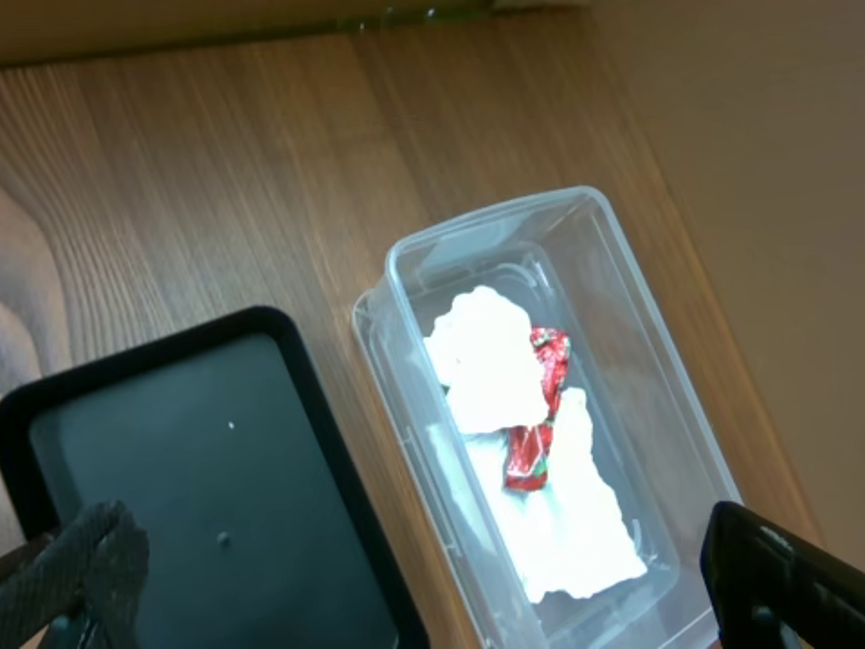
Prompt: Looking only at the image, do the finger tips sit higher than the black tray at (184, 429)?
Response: No

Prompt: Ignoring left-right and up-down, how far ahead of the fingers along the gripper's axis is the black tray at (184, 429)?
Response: 0.25 metres

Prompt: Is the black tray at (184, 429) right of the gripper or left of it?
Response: Left

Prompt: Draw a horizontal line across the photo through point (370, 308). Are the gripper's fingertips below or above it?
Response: Below

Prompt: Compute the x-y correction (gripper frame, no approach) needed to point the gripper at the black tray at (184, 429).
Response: Left by 0.16 metres; down by 0.17 metres

